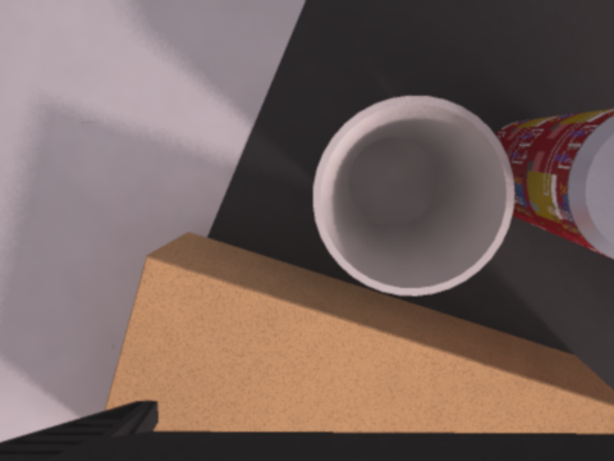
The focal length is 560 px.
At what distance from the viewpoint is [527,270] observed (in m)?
0.319

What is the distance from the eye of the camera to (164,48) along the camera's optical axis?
1.030ft

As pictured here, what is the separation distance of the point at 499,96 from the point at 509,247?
85mm

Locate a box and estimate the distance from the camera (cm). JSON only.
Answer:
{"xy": [333, 357], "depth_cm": 26.0}

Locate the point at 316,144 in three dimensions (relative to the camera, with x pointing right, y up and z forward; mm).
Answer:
(5, 49, 316)

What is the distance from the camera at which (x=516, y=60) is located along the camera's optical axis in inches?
11.89

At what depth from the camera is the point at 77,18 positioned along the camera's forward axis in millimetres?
315

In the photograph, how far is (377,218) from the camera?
0.316 metres

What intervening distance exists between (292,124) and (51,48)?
141 mm

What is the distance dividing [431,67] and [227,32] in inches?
4.50

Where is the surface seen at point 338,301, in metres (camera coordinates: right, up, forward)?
(0.016, -0.036, 0.281)

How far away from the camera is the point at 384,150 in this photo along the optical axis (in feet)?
1.017

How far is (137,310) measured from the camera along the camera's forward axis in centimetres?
26.2

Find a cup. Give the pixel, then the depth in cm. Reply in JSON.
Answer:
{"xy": [413, 195], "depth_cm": 31.3}

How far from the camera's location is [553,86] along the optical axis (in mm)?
303

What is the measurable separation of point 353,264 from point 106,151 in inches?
6.91
